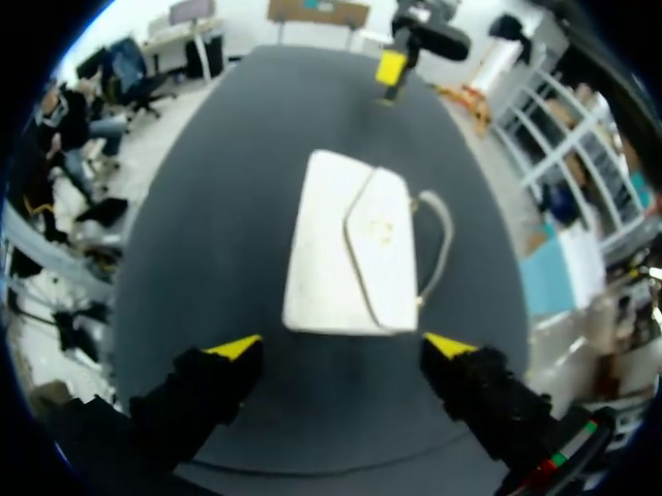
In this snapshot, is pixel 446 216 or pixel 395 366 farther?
pixel 446 216

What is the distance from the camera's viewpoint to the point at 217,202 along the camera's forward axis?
0.257 metres

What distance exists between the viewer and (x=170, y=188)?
24.6 centimetres

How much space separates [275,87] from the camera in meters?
0.391

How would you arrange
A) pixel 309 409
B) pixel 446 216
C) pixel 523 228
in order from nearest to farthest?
pixel 309 409, pixel 446 216, pixel 523 228

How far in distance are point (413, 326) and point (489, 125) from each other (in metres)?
3.822

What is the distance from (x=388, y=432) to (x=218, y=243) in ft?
1.017

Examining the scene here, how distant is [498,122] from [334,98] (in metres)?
3.605

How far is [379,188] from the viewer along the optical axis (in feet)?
0.816

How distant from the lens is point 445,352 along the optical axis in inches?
3.42

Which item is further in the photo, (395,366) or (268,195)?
(268,195)

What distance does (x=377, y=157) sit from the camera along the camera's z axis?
0.352 meters

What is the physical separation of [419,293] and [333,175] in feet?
0.602

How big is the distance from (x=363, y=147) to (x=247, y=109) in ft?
0.823

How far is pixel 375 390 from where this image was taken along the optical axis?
8.62 inches

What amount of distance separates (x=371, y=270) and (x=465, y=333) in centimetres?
19.3

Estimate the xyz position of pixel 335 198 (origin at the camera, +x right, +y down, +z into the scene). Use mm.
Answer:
(-6, -61, 226)

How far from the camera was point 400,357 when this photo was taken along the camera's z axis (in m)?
0.240

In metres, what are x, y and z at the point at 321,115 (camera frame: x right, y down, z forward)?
(-0.040, -0.281, 0.370)

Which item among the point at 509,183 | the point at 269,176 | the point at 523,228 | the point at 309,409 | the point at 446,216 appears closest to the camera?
the point at 309,409

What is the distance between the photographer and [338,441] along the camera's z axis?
186mm

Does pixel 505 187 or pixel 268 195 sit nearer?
pixel 268 195

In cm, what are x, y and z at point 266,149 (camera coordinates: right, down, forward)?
(-11.9, -17.2, 30.7)
